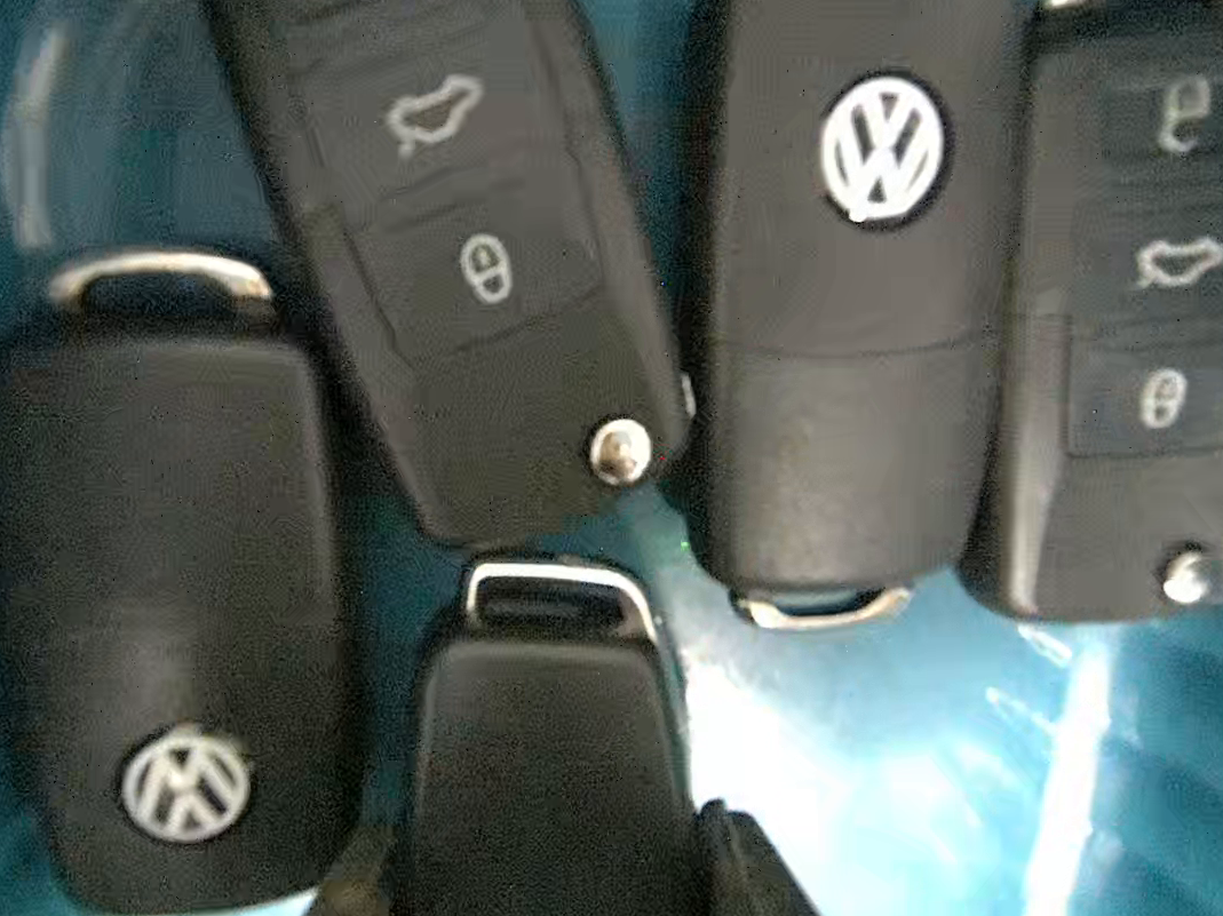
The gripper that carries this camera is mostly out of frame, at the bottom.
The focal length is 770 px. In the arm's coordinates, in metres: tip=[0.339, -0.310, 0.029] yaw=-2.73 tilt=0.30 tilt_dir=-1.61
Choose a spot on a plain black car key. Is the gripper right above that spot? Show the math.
Plain black car key: pixel (1169, 81)
Going straight down, the gripper lands at: (540, 861)
Gap right in the picture ≈ 0.060 m
Gap up in the picture ≈ 0.084 m
Picture right, in the arm's axes = (cos(yaw), sin(yaw)) = (cos(-2.73), sin(-2.73)) = (-0.916, -0.400)
Picture up, in the arm's axes = (-sin(yaw), cos(yaw)) = (0.400, -0.916)
Move = gap right * picture right + gap up * picture up = 0.060 * (-0.916, -0.400) + 0.084 * (0.400, -0.916) = (-0.021, -0.101) m
Goal = tip + move = (0.339, -0.310) + (-0.021, -0.101) = (0.318, -0.411) m
Distance to move = sqrt((-0.021)^2 + (-0.101)^2) = 0.103 m
Lined up (within 0.02 m)? 0.103 >= 0.02, so no
